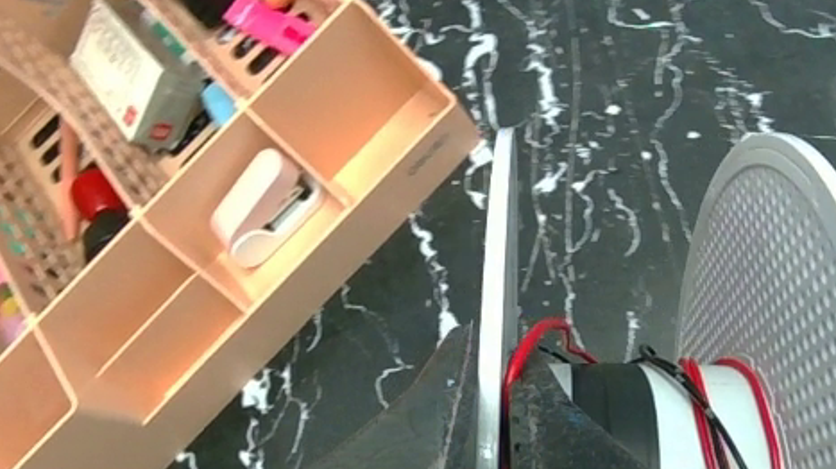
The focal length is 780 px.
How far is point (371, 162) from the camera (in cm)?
47.5
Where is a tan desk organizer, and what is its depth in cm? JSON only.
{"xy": [351, 110], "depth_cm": 45.7}
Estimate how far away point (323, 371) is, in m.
0.438
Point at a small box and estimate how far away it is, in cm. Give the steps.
Position in the image: (127, 74)
Edges: (107, 111), (159, 43)
Apparent size = √((159 − 107)² + (111 − 43)²) = 86 px
True size ≈ 5.9 cm
Depth = focal length × true size / apparent size = 780 × 5.9 / 86 = 53.5 cm
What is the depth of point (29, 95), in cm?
58.6
